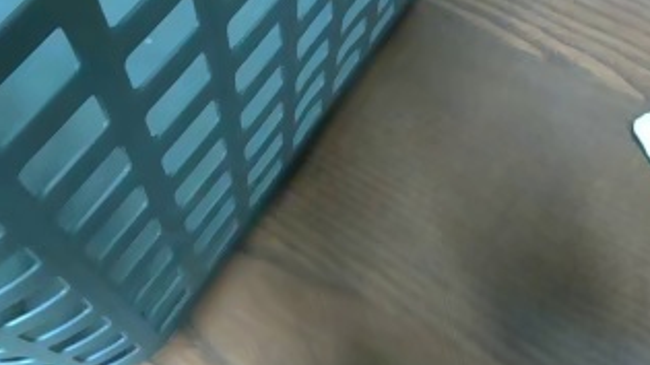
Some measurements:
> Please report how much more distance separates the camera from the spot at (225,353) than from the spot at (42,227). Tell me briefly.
6.0 inches.
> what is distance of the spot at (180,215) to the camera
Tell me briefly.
Depth: 8.9 inches.
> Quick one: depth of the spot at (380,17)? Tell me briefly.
13.1 inches or so.
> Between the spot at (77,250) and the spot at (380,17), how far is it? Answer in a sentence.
They're about 8.1 inches apart.
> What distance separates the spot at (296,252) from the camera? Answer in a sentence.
I'd say 13.2 inches.
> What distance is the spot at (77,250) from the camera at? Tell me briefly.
Around 7.1 inches.
